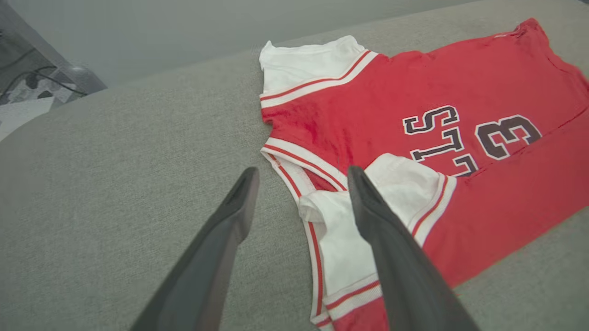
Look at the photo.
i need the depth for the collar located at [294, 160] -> I'd say 21.3 cm.
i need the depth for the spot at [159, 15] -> I'd say 41.2 cm.
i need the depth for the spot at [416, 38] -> I'd say 31.9 cm.
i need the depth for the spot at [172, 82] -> I'd say 28.2 cm.
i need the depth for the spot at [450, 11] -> I'd say 36.5 cm.
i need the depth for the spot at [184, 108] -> I'd say 25.8 cm.
